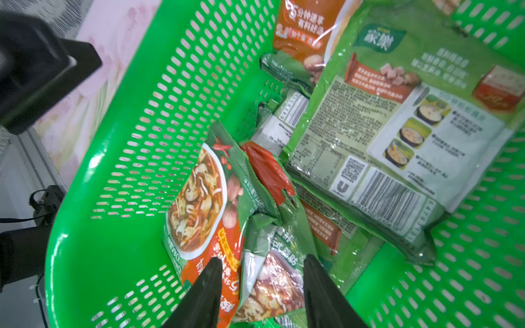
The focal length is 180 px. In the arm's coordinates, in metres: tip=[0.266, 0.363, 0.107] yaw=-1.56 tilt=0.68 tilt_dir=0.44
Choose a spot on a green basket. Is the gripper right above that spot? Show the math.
Green basket: pixel (194, 80)
Going straight down, the gripper lands at: (278, 244)
Gap right in the image: about -0.073 m
Gap up in the image: about 0.125 m
Image right, in the arm's axes = (cos(yaw), sin(yaw)) = (cos(-1.56), sin(-1.56)) = (0.011, -1.000)
Image up, in the arm's axes = (-sin(yaw), cos(yaw)) = (1.000, 0.011)
Move = gap right * image right + gap up * image up = -0.073 * (0.011, -1.000) + 0.125 * (1.000, 0.011) = (0.124, 0.074) m
Goal = tip + move = (0.266, 0.363) + (0.124, 0.074) = (0.390, 0.437) m
Length of the move = sqrt(0.124^2 + 0.074^2) = 0.144 m
Lined up (within 0.02 m)? 0.144 >= 0.02, so no
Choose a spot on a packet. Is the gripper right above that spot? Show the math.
Packet: pixel (413, 115)
Going straight down, the gripper lands at: (278, 244)
Gap right in the image: about 0.093 m
Gap up in the image: about 0.084 m
Image right, in the arm's axes = (cos(yaw), sin(yaw)) = (cos(-1.56), sin(-1.56)) = (0.011, -1.000)
Image up, in the arm's axes = (-sin(yaw), cos(yaw)) = (1.000, 0.011)
Move = gap right * image right + gap up * image up = 0.093 * (0.011, -1.000) + 0.084 * (1.000, 0.011) = (0.085, -0.092) m
Goal = tip + move = (0.266, 0.363) + (0.085, -0.092) = (0.351, 0.271) m
Length of the move = sqrt(0.085^2 + (-0.092)^2) = 0.125 m
Lined up (within 0.02 m)? 0.125 >= 0.02, so no
